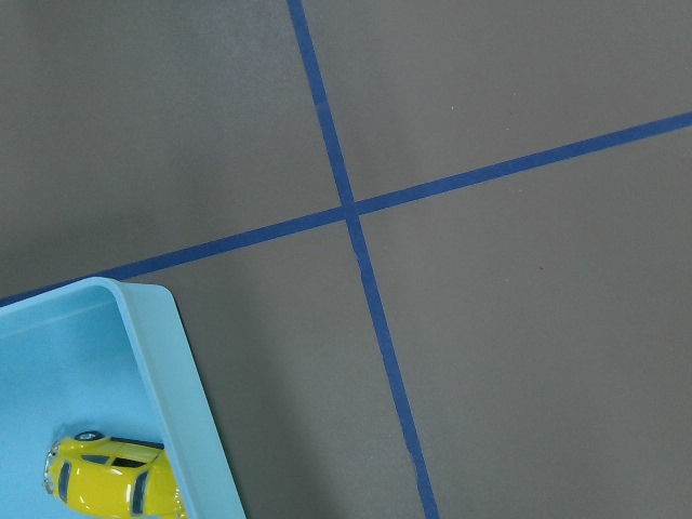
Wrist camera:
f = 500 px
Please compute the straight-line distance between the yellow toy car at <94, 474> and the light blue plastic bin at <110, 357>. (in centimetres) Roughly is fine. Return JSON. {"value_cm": 8}
